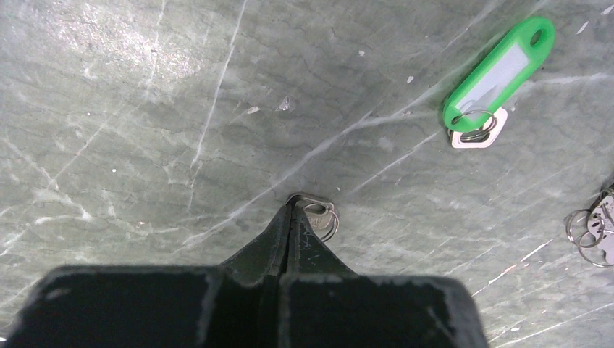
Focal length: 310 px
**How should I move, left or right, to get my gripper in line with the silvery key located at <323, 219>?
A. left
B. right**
B

